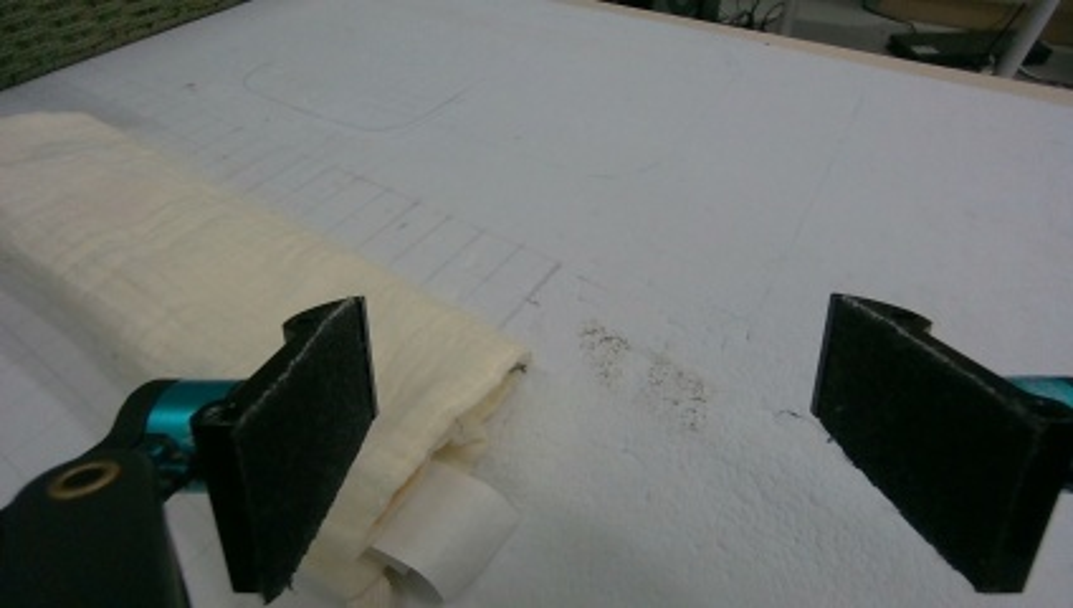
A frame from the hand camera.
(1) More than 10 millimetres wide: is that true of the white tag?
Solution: yep
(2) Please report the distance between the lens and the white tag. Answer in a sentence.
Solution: Judging by eye, the white tag is 147 millimetres from the camera.
